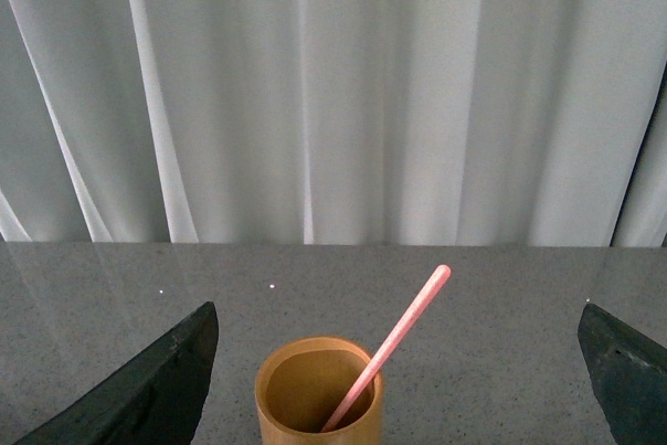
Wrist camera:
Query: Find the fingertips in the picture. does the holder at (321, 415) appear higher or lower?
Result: lower
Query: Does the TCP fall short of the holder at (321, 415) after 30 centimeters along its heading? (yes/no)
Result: no
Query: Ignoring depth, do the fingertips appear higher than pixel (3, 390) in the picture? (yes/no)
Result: yes
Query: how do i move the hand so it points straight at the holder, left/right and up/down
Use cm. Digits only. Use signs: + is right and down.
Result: [-3.2, 22.5]
